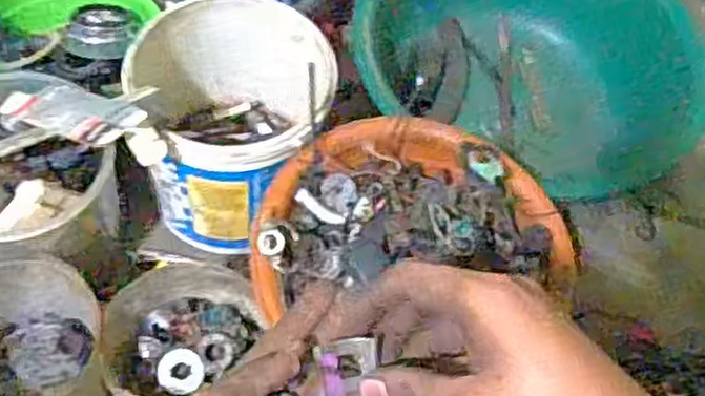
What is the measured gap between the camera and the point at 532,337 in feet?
1.07

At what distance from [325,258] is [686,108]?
0.47m

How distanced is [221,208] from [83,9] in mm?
304

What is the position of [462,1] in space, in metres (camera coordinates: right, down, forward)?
(0.123, -0.220, 0.883)

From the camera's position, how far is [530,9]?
0.91 meters

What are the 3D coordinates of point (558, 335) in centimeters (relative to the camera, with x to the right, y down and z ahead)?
(8.5, 5.7, 32.8)

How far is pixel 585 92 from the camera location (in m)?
0.91

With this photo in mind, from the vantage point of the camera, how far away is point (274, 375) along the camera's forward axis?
354mm

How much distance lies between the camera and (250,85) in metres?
0.83

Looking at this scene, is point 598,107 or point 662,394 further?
point 598,107

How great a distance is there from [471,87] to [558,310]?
0.59 meters

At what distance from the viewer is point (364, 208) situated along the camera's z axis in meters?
0.62

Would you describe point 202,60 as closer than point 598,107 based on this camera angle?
Yes

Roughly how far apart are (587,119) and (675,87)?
0.316 feet

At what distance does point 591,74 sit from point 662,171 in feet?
0.44

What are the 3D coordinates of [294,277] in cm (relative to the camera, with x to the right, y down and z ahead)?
(-4.5, 6.2, 60.2)

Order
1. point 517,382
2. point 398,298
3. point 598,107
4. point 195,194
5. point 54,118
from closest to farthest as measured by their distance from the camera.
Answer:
point 517,382
point 398,298
point 54,118
point 195,194
point 598,107

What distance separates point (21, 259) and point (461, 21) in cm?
53.4

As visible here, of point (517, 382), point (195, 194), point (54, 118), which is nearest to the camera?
point (517, 382)

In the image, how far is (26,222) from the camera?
60.3 centimetres

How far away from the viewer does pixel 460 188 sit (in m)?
0.60

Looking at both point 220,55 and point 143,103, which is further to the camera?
point 220,55

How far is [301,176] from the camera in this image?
0.65 m
